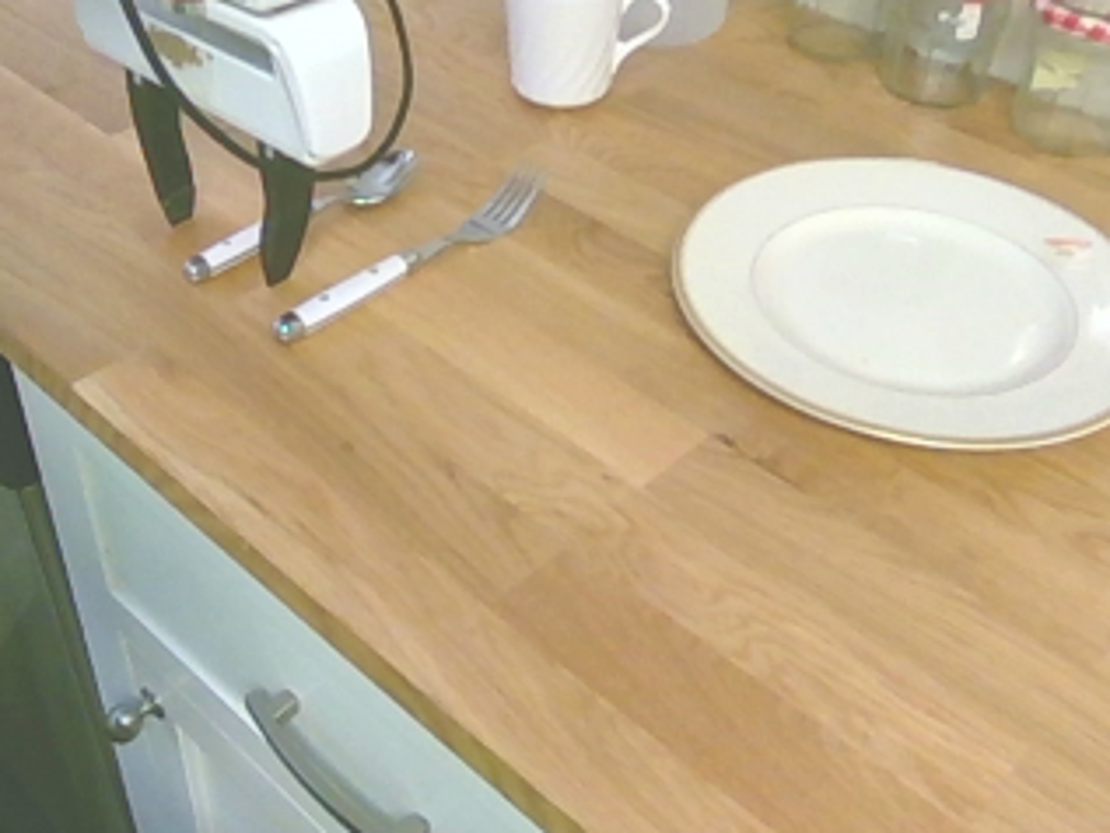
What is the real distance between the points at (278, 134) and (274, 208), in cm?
5.5
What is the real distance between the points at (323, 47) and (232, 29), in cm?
5.7
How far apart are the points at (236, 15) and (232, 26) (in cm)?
2.8
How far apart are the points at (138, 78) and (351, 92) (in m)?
0.16
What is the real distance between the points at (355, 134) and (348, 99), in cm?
1.9
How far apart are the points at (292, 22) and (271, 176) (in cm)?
10.2
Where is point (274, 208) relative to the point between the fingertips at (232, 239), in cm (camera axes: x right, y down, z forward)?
3.4, -1.1, -6.5
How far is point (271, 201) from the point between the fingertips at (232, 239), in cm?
7.4
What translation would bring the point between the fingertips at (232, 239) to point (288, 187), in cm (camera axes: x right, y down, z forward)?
4.2, -2.2, -7.0
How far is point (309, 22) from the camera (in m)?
0.62
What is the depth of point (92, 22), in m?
0.74
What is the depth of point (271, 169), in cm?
69.3
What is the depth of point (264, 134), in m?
0.68
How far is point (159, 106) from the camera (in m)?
0.74
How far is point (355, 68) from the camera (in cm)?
64.2
